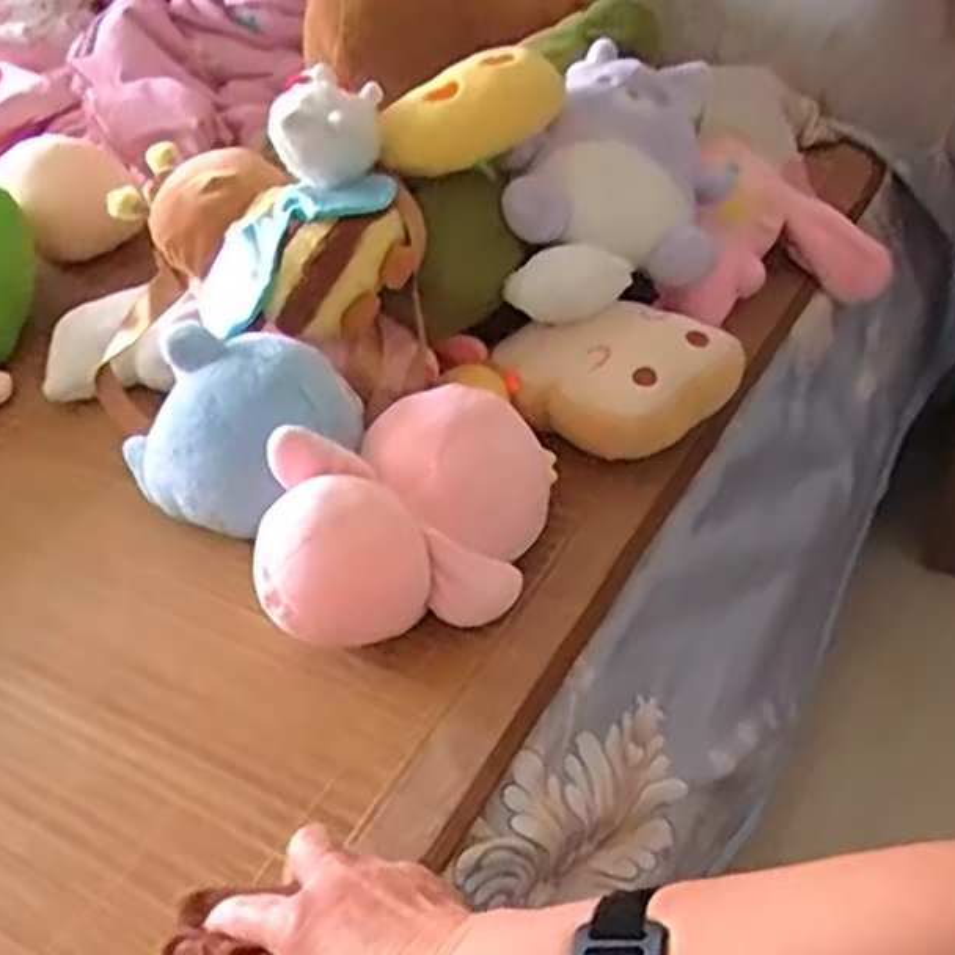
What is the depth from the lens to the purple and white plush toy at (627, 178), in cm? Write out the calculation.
Edges: (702, 62), (635, 268)
True size across the line of sight ≈ 18.7 cm
Size in the image = sqrt((702 - 635)^2 + (268 - 62)^2) = 217 px
Focal length ≈ 1020 px
Depth = focal length * true size / size in the image = 1020 * 18.7 / 217 = 87.9 cm
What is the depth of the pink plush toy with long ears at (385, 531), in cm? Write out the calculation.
Edges: (264, 515), (548, 514)
True size across the line of sight ≈ 19.3 cm
Size in the image = sqrt((548 - 264)^2 + (515 - 514)^2) = 284 px
Depth = focal length * true size / size in the image = 1020 * 19.3 / 284 = 69.3 cm
